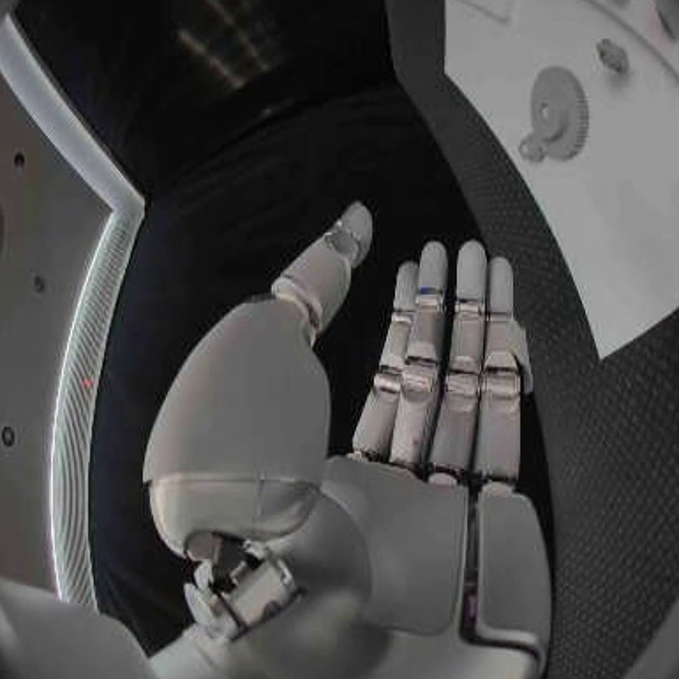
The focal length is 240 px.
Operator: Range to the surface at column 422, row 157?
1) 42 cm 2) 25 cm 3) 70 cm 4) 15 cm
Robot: 3)
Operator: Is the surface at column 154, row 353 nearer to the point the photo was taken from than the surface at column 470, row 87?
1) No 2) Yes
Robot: 1)
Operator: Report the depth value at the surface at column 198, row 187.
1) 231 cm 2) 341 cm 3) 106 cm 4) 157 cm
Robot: 3)
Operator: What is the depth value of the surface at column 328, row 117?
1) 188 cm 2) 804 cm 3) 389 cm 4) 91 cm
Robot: 4)
